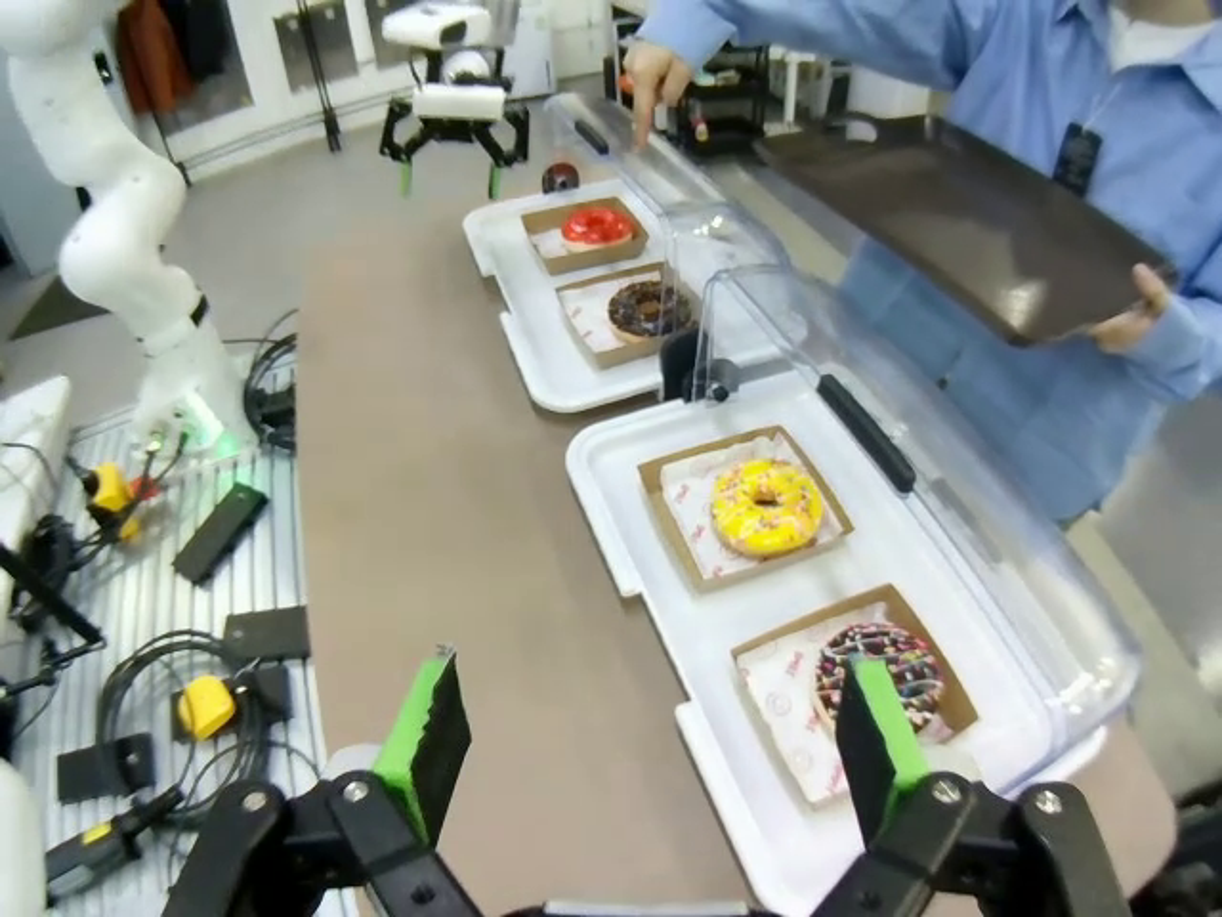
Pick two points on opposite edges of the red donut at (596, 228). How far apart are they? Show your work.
True size ≈ 8.9 cm
Edge pixels: (562, 234), (629, 220)
Size in the image = sqrt((629 - 562)^2 + (234 - 220)^2) = 68 px
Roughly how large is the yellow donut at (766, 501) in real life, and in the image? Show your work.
True size ≈ 9.0 cm
Edge pixels: (713, 509), (821, 509)
Size in the image = 821 - 713 = 108 px
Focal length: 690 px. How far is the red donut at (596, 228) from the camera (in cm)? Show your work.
Distance = focal length * true size / size in the image = 690 * 8.9 / 68 = 90.3 cm
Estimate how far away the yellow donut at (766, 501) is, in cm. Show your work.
Distance = focal length * true size / size in the image = 690 * 9.0 / 108 = 57.5 cm
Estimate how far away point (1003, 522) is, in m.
0.34
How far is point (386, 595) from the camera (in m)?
0.56
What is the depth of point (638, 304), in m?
0.75
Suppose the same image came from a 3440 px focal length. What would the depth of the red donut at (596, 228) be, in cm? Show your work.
Distance = focal length * true size / size in the image = 3440 * 8.9 / 68 = 450.2 cm
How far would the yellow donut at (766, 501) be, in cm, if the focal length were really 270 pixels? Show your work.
Distance = focal length * true size / size in the image = 270 * 9.0 / 108 = 22.5 cm
